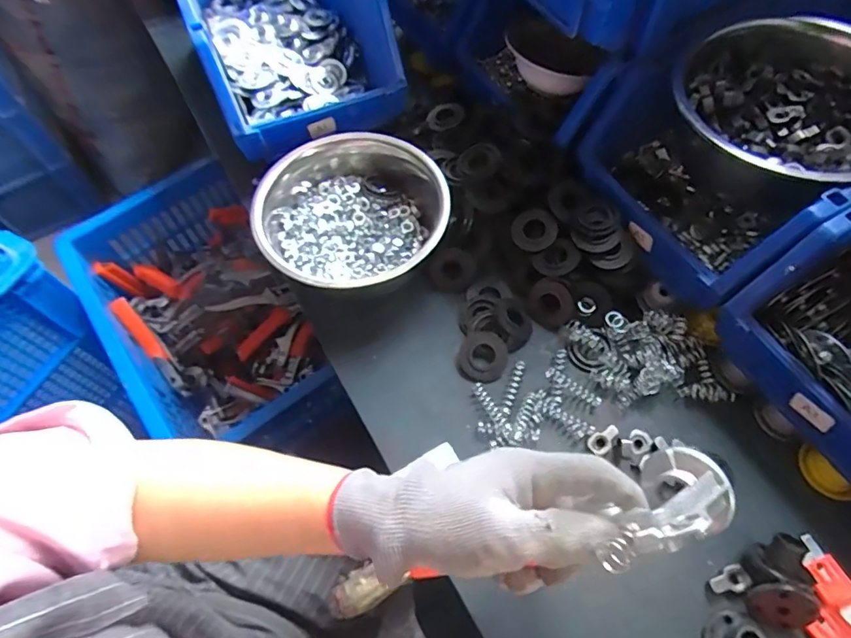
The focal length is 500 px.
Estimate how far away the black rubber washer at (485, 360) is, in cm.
46.3
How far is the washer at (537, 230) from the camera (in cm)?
49.0
